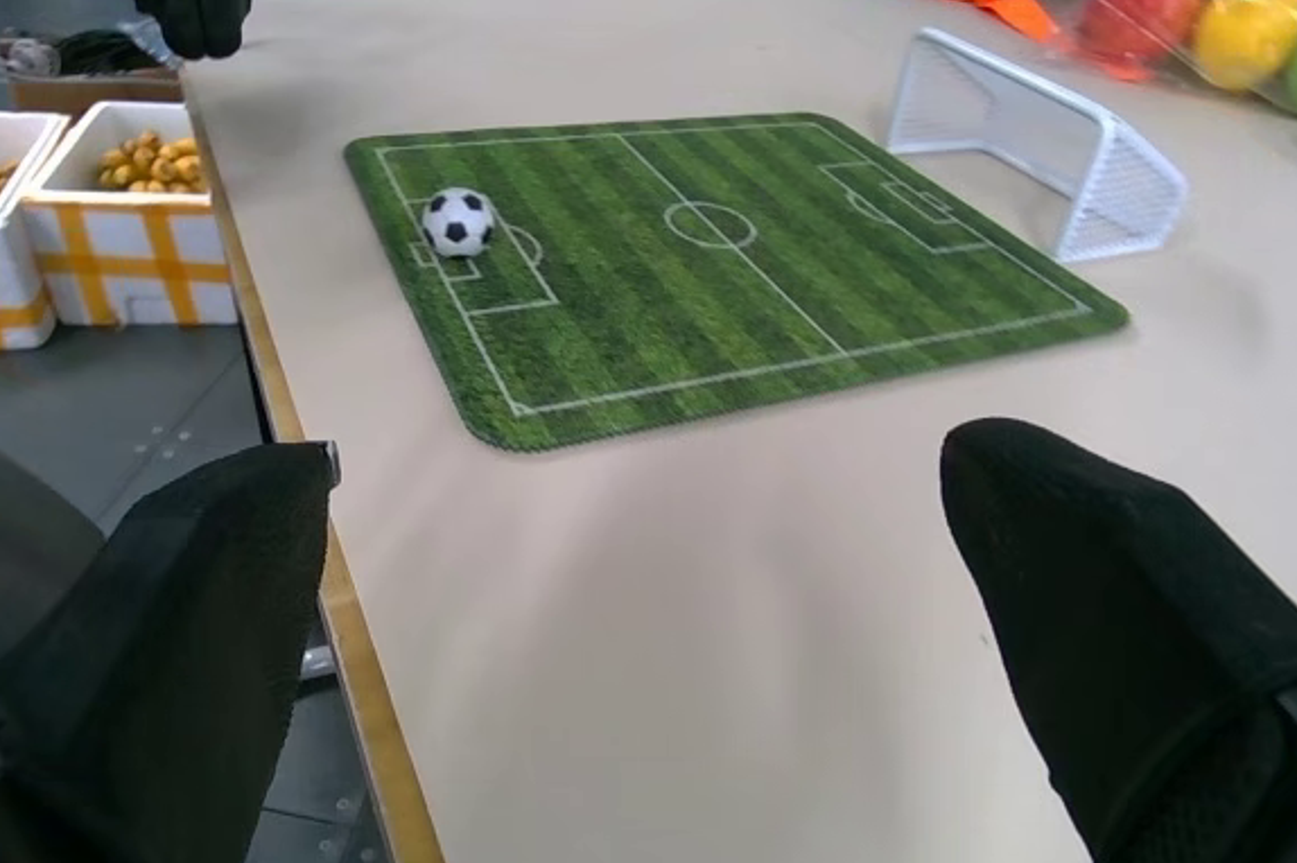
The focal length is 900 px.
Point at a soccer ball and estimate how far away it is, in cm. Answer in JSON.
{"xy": [457, 222], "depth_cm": 28.3}
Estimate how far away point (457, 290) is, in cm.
28.0
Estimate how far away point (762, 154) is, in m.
0.40
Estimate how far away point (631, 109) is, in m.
0.43
